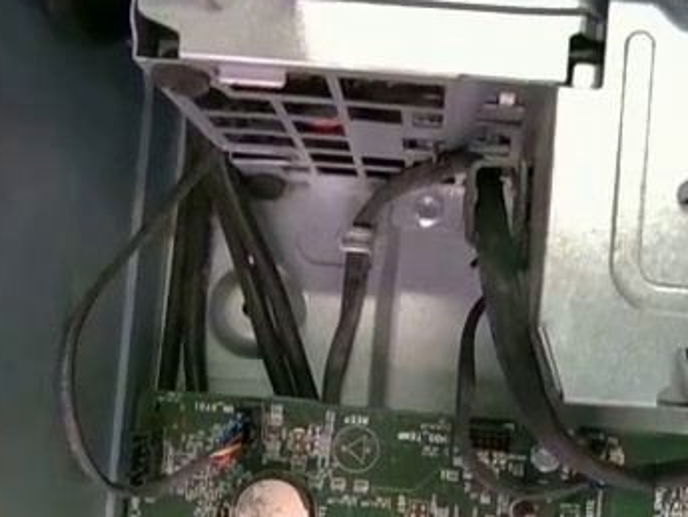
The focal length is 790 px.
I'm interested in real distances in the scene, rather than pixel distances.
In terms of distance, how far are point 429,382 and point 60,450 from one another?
99mm

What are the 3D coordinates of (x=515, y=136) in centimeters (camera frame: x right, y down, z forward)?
(3.4, -2.4, 15.8)

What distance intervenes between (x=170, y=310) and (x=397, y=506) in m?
0.085

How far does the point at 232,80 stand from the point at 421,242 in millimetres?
95

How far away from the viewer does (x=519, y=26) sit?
136 mm

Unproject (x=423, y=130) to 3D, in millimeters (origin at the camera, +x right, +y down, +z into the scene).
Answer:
(17, -27, 172)

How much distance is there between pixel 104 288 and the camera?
188 mm

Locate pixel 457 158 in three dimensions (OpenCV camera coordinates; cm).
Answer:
(2.6, -2.2, 17.9)

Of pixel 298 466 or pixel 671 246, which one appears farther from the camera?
pixel 298 466

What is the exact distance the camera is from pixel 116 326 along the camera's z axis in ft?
0.675

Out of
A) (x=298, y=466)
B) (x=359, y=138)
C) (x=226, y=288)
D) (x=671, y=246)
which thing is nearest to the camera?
(x=671, y=246)

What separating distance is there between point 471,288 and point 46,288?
0.114 m

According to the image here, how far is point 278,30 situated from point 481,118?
0.044 m

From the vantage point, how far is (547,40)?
0.445ft

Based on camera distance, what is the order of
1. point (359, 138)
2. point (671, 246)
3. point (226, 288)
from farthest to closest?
point (226, 288), point (359, 138), point (671, 246)

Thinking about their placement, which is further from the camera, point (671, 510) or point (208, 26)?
point (671, 510)

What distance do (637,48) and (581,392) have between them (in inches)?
2.27

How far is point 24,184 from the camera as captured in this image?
155 mm

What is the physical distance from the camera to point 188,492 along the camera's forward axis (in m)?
0.212

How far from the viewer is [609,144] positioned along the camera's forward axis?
0.428ft

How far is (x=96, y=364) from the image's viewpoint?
195 mm

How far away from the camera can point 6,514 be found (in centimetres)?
15.4

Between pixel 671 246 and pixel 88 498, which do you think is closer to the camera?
pixel 671 246
